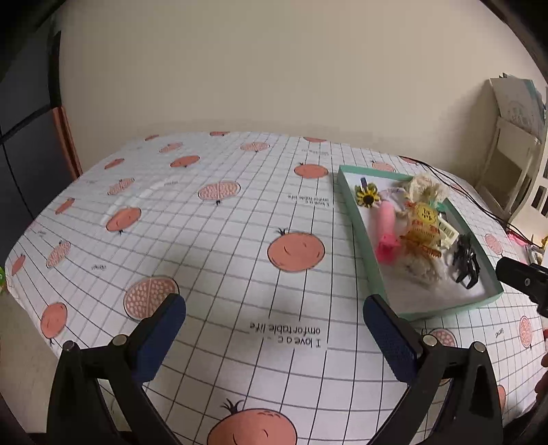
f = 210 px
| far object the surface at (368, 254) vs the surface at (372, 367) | The surface at (368, 254). |
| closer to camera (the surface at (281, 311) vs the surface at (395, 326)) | The surface at (395, 326). |
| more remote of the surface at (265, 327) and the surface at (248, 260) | The surface at (248, 260). |
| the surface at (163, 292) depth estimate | 201 millimetres. |
